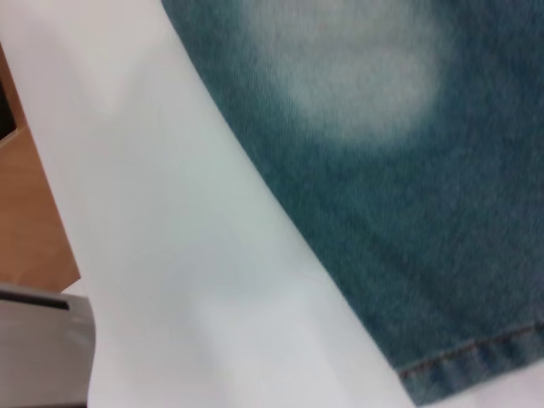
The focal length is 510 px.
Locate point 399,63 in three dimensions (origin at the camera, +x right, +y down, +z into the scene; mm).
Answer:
(64, -74, 270)

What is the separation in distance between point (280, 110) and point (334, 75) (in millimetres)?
35

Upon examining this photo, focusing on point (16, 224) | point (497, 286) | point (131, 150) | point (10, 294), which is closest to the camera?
point (497, 286)

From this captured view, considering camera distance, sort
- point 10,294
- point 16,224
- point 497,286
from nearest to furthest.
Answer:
point 497,286 < point 10,294 < point 16,224

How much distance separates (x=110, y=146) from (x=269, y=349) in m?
0.16

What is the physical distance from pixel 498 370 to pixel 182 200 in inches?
7.05

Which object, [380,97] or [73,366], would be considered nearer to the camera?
[380,97]

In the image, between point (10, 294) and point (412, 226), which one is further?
point (10, 294)

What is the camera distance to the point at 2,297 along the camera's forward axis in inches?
24.60

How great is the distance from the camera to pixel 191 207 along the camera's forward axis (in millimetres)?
288

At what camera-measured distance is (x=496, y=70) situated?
0.25 m

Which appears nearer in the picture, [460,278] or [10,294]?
[460,278]

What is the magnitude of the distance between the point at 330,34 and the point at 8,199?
125.4 cm

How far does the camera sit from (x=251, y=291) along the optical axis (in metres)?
0.26

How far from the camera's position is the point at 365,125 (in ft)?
0.88

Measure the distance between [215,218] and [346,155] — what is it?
7.8 cm

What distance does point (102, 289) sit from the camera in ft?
0.96

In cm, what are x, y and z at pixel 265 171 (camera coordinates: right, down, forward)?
(-0.7, -1.9, 27.9)

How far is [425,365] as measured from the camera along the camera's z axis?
22.5 centimetres

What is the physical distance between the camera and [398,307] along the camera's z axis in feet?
0.77

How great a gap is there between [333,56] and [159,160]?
11.7 cm

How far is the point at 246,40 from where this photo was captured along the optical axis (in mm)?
306

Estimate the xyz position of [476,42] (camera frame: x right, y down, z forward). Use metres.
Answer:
(0.099, -0.081, 0.258)
